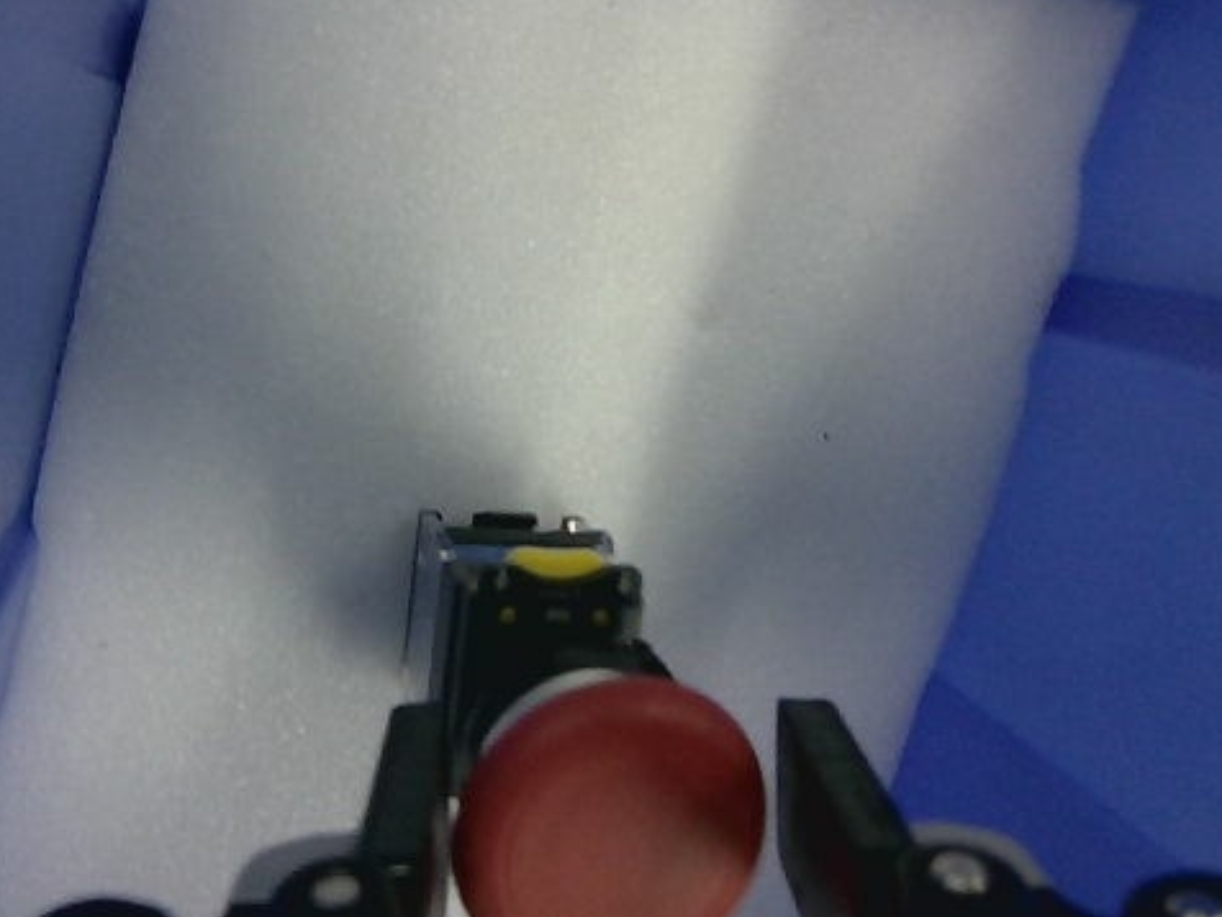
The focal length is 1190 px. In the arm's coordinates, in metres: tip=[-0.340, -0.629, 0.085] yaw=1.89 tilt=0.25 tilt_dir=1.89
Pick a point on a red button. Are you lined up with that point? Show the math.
Red button: pixel (612, 812)
Spot straight below the gripper: (611, 769)
Error right in the picture ~ -0.008 m
Error up in the picture ~ 0.007 m (measured in the arm's xy plane; from this camera angle, the point appears below the landing spot)
Picture right, in the arm's axes = (cos(yaw), sin(yaw)) = (cos(1.89), sin(1.89)) = (-0.314, 0.949)
Picture up, in the arm's axes = (-sin(yaw), cos(yaw)) = (-0.949, -0.314)
Move = error right * picture right + error up * picture up = -0.008 * (-0.314, 0.949) + 0.007 * (-0.949, -0.314) = (-0.004, -0.010) m
Goal = tip + move = (-0.340, -0.629) + (-0.004, -0.010) = (-0.344, -0.639) m
Distance to move = sqrt((-0.004)**2 + (-0.010)**2) = 0.011 m
Lined up (within 0.02 m)? 0.011 < 0.02, so yes
